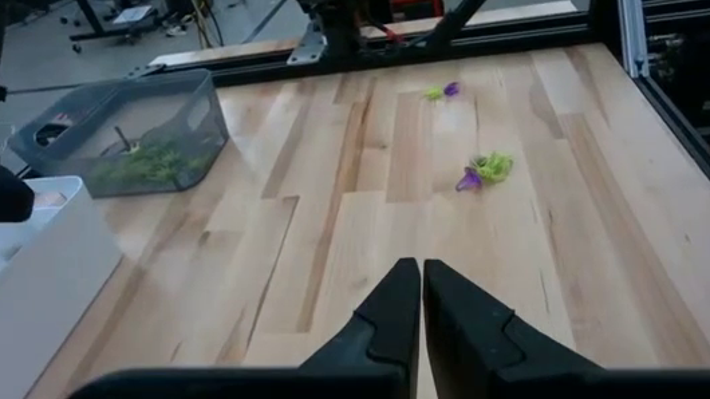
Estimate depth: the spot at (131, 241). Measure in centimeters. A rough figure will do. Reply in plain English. The range from the camera to the spot at (131, 241) is 43 centimeters.
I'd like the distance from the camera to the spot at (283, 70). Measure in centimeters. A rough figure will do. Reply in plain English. Looking through the camera, the spot at (283, 70) is about 66 centimeters away.
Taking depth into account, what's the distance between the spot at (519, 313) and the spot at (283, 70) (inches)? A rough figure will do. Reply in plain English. Going straight from the spot at (519, 313) to the spot at (283, 70) covers 20 inches.
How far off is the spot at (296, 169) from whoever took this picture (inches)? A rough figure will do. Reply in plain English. The camera is separated from the spot at (296, 169) by 19 inches.
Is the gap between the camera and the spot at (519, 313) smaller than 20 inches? Yes.
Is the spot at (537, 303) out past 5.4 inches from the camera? Yes.
